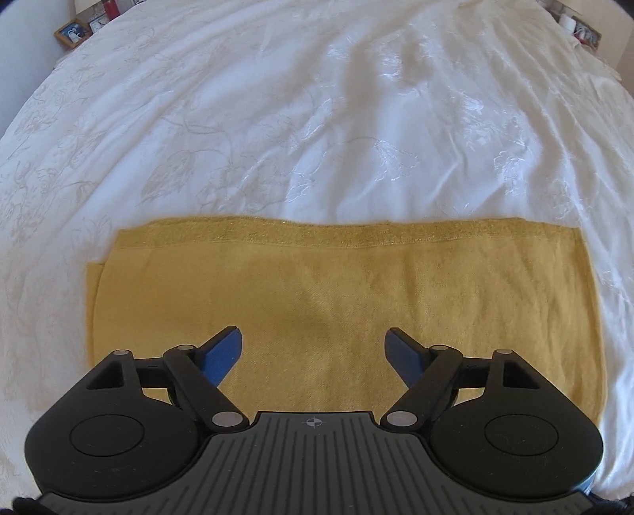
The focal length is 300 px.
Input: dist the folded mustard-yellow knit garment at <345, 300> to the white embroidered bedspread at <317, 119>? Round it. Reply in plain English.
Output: ~6 inches
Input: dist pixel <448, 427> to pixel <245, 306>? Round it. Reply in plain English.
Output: ~5 inches
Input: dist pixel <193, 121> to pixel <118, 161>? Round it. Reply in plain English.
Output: ~3 inches
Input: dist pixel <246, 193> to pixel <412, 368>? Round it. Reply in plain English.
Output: ~6 inches
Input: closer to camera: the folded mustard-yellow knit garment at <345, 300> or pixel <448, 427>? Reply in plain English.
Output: Going with pixel <448, 427>.
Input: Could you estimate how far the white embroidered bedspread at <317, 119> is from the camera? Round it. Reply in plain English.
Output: About 9 inches from the camera.
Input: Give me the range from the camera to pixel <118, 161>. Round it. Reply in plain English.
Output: 9 inches from the camera.
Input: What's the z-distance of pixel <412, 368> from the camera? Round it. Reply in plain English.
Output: I'd say 4 inches.
